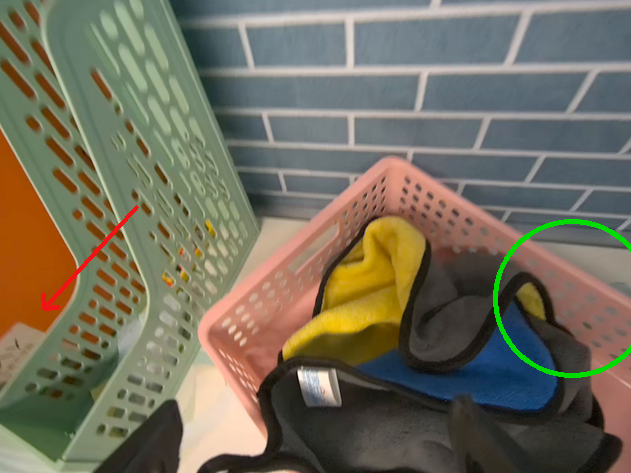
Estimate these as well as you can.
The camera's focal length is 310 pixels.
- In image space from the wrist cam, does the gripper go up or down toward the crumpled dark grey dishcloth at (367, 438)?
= down
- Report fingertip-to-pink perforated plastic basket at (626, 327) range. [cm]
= 29
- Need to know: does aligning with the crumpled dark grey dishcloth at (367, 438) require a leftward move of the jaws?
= Nope.
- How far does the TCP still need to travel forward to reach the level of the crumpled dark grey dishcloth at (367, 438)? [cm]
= 8
